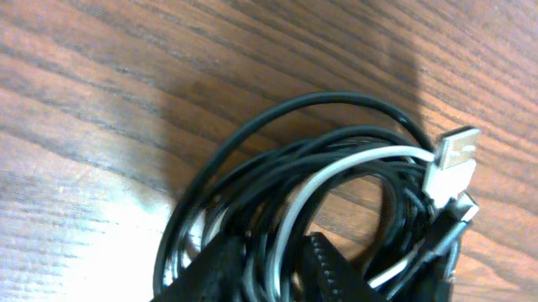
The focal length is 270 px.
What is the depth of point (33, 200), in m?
0.10
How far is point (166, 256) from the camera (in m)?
0.11
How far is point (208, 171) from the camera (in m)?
0.11
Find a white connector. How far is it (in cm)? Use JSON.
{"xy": [449, 172], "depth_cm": 9.0}
